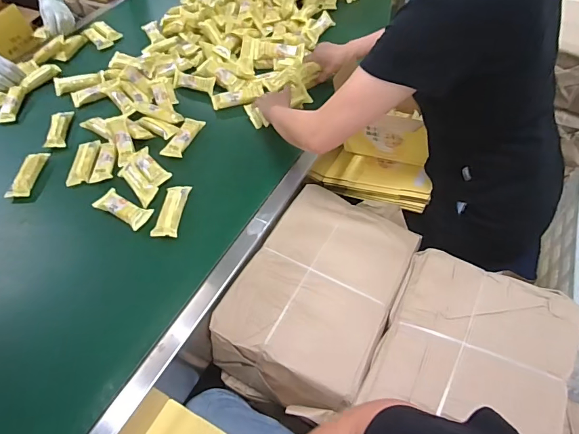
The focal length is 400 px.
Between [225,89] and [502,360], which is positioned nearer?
[502,360]

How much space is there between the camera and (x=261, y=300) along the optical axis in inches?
27.58

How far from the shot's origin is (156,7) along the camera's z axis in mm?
1463

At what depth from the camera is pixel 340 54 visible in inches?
38.27

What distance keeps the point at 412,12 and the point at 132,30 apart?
3.471 ft

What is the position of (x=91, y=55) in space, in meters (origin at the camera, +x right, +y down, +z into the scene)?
(-0.594, -0.485, 1.208)

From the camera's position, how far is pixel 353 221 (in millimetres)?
784

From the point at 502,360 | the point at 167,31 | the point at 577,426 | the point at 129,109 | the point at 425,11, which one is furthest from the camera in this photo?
the point at 167,31

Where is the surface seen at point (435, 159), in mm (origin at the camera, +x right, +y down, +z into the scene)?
(296, -116, 802)

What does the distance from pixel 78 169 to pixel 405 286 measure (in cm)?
73.8

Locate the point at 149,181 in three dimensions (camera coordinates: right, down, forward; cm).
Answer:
(-29.8, -7.6, 85.4)

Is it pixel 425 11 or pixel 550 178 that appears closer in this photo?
pixel 425 11

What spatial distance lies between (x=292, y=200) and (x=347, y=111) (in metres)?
0.246

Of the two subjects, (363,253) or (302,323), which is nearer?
(302,323)

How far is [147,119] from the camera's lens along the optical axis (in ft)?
3.249

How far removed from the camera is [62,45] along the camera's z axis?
1.181m

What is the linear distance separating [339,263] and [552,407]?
393 mm

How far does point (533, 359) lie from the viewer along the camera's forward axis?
627mm

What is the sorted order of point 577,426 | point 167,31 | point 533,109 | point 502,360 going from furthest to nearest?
point 167,31 → point 577,426 → point 533,109 → point 502,360

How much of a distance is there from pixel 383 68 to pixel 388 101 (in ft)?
0.160

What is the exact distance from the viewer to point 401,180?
88.6cm

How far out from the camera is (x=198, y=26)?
3.935 feet

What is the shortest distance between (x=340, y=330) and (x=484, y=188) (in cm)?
37.8
